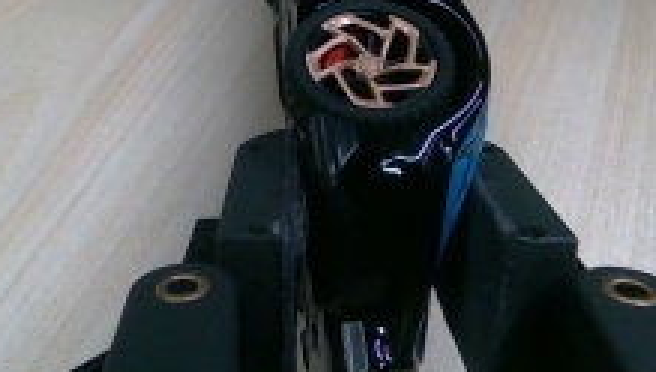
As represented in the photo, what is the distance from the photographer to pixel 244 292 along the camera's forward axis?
0.07 meters

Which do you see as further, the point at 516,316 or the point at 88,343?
the point at 88,343

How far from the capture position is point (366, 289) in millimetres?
82

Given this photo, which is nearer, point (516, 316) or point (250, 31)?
point (516, 316)

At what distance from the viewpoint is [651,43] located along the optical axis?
0.18 m

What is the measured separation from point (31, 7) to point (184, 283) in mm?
134

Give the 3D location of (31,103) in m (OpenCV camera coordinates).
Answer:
(-0.072, -0.020, 0.155)

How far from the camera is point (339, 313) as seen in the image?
8.3 centimetres

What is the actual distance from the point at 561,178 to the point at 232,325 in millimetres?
113

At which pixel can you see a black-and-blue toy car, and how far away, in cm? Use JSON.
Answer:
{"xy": [378, 52], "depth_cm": 7.5}

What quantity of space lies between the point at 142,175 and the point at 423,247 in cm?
8.6

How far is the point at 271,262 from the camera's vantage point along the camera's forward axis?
0.07m

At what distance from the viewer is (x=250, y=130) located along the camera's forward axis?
0.16 m

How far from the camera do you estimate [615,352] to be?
6.3 cm

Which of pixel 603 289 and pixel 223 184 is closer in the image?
pixel 603 289

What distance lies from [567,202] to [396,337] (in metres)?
0.08

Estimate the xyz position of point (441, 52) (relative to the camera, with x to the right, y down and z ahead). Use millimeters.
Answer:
(13, -15, 74)

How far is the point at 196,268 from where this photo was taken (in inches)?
2.88
